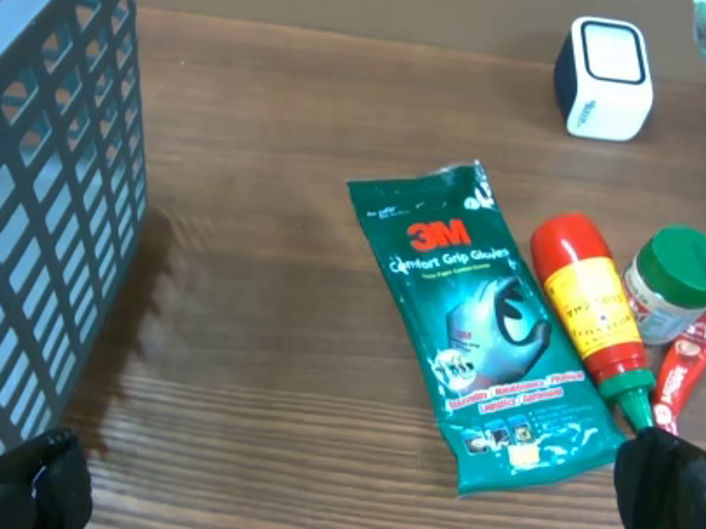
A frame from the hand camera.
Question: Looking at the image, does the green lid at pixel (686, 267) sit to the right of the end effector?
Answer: yes

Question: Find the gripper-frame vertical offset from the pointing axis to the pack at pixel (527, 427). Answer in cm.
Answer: down by 21cm

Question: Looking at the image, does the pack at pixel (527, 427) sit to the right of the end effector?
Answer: yes

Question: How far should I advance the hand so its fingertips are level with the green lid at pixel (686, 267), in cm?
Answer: 31cm

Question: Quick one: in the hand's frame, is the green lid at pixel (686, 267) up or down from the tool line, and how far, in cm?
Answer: down by 12cm

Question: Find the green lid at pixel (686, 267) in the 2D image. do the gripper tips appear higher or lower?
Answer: lower

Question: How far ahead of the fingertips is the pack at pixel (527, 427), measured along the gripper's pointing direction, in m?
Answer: 0.23m

